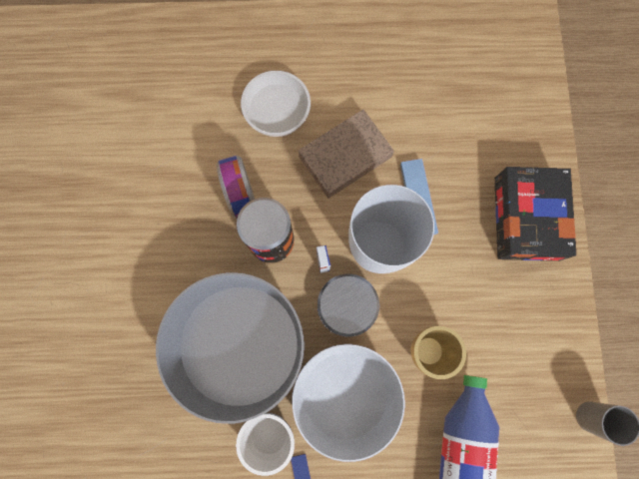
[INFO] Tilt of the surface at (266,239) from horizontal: 0 deg
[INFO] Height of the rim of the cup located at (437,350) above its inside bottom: 6.5 centimetres
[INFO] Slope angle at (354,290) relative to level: 0 deg
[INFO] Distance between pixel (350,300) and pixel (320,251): 8.0 centimetres
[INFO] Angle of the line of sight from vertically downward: 11 deg
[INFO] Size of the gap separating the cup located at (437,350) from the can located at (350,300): 5.6 centimetres
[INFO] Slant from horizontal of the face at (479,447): 3 deg
